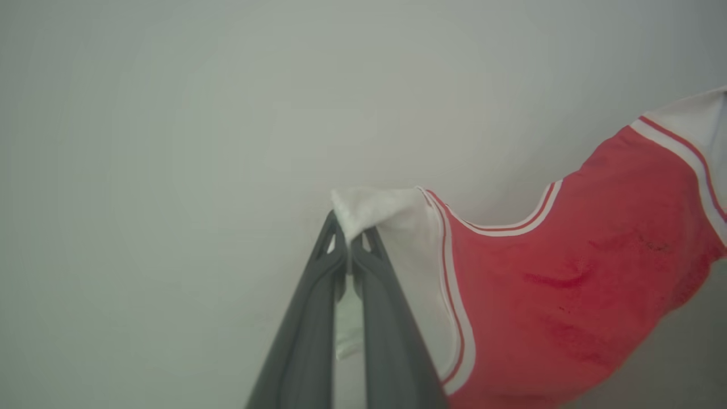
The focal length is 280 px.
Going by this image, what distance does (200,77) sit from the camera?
0.917 feet

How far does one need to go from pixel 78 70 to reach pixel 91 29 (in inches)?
1.53

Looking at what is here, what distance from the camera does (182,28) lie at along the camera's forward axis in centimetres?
26.1

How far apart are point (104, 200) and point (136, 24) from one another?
0.179 m

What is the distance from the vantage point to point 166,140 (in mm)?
287

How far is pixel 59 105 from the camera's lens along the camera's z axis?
0.792 feet

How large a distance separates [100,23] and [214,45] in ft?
0.322

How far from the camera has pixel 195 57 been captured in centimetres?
27.1

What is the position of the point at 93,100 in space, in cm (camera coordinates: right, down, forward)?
(-25.0, -9.0, 25.0)

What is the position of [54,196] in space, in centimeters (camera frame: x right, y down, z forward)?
(-30.4, 0.0, 26.2)

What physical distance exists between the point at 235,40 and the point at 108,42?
11.3cm

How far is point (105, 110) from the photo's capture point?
256 mm

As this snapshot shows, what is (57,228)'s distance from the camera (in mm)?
273

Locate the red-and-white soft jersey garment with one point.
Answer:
[567,295]

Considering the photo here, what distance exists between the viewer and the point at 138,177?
287 millimetres
